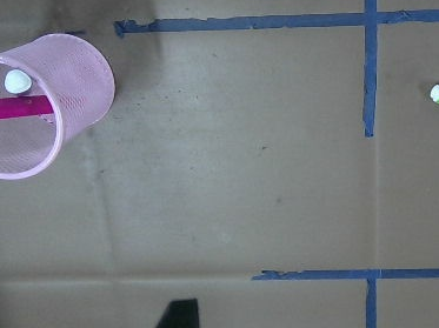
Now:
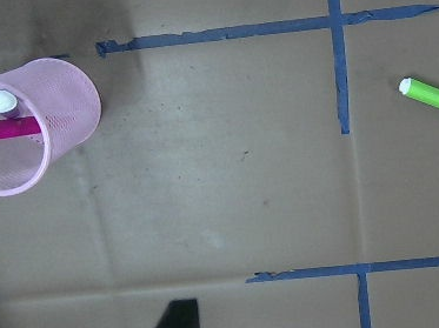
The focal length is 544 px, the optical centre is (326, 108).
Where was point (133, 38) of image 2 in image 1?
[154, 19]
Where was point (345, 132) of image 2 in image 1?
[369, 135]
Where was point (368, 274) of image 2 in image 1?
[379, 280]
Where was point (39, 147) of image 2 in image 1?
[50, 130]
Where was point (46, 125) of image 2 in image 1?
[59, 107]
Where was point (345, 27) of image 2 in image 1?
[379, 26]
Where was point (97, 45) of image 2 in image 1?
[115, 24]
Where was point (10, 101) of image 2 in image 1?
[24, 82]
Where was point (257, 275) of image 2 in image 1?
[264, 273]
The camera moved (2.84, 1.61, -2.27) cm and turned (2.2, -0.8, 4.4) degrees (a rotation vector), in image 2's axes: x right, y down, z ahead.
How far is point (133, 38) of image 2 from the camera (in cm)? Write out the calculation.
In image 1: (154, 19)
Lens distortion: small
Without the rotation = (154, 19) rotated by (-2.2, 0.8, -4.4) degrees = (158, 54)
Disparity in x = 158 - 133 = 25 px
Pixels from centre = 158 - 326 = -168 px
Depth = (focal length * move right - pixels from centre * move ahead) / disparity = (544 * 2.84 - (-168) * (-2.27)) / 25 = (1544.96 - 381.36) / 25 = 1163.6 / 25 = 46.5 cm
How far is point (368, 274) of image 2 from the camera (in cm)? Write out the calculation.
In image 1: (379, 280)
Lens distortion: small
Without the rotation = (379, 280) rotated by (-2.2, 0.8, -4.4) degrees = (401, 299)
Disparity in x = 401 - 368 = 33 px
Pixels from centre = 401 - 326 = 75 px
Depth = (focal length * move right - pixels from centre * move ahead) / disparity = (544 * 2.84 - 75 * (-2.27)) / 33 = (1544.96 - (-170.25)) / 33 = 1715.21 / 33 = 52.0 cm
